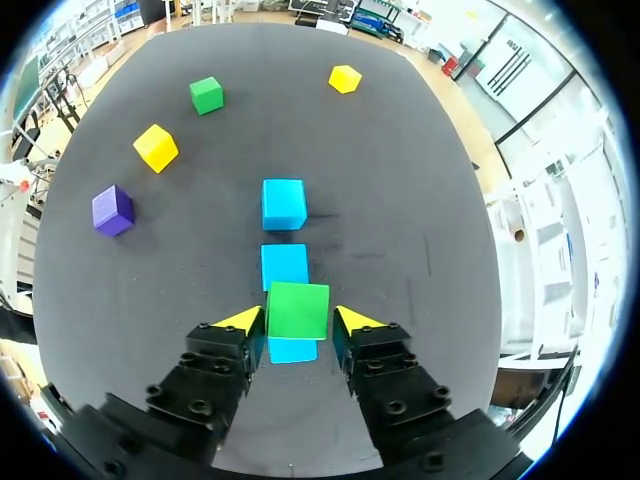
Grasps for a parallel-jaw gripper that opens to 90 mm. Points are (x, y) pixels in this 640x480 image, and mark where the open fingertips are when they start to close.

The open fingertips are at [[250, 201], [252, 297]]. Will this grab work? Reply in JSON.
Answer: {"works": false, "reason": "slips"}

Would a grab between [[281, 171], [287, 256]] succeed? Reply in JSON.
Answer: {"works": true}

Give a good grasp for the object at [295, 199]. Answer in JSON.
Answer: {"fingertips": [[249, 209], [314, 210]]}

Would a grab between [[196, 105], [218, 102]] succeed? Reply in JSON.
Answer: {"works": false, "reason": "too_narrow"}

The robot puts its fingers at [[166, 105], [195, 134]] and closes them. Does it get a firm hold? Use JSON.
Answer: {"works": false, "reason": "misses"}

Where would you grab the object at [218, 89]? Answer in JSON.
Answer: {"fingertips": [[185, 109], [227, 92]]}

